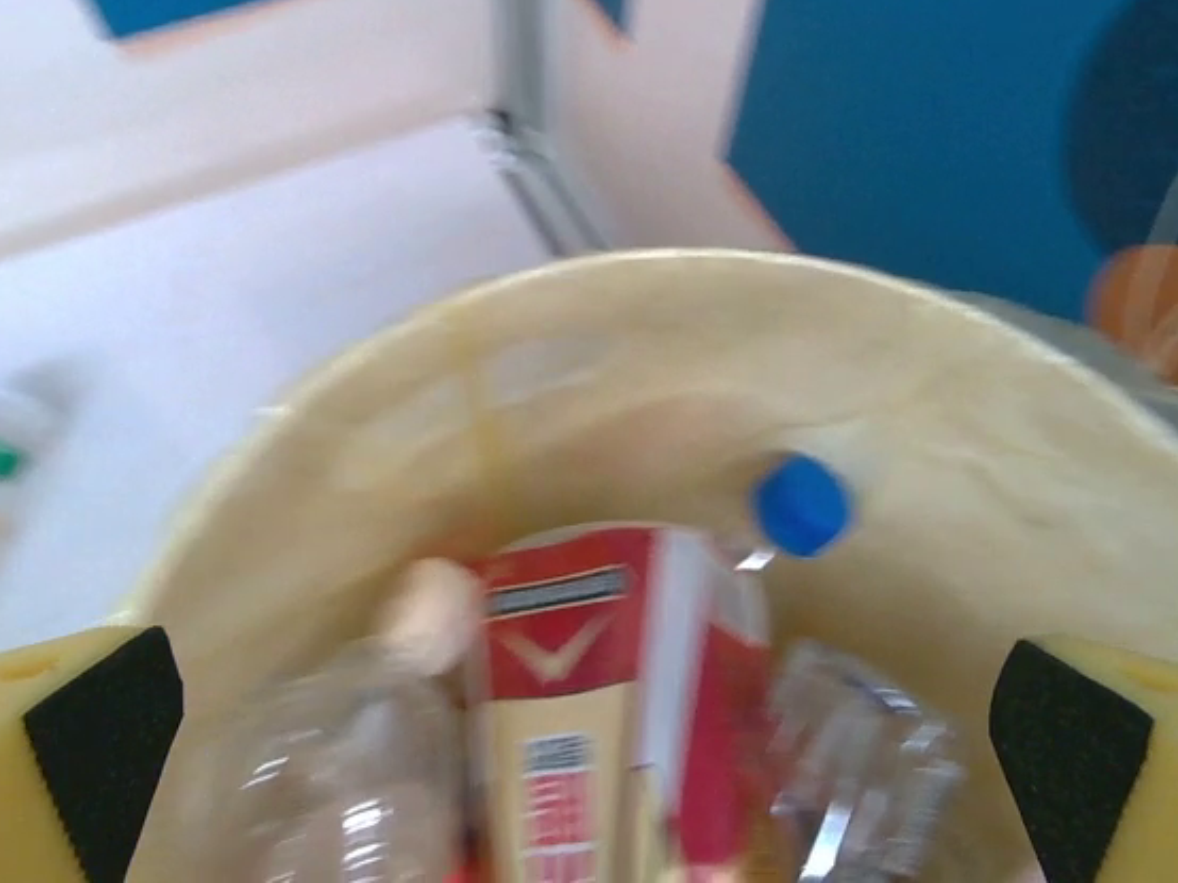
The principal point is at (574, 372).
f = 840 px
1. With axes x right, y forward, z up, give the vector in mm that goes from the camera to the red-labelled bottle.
(3, 181, -74)
